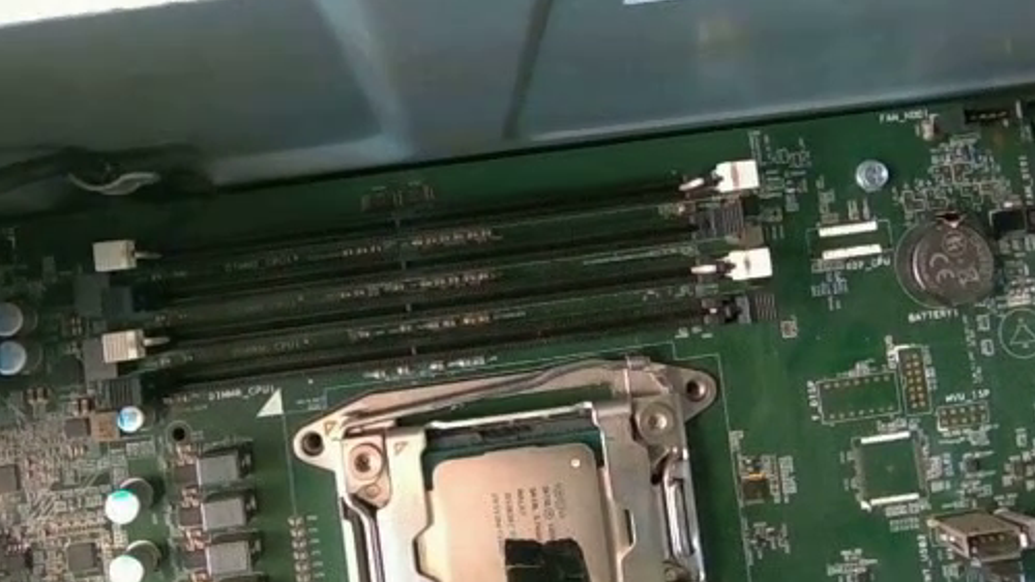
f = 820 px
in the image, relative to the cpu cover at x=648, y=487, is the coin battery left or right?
Right
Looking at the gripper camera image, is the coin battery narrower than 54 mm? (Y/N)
Y
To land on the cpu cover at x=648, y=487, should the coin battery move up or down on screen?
Down
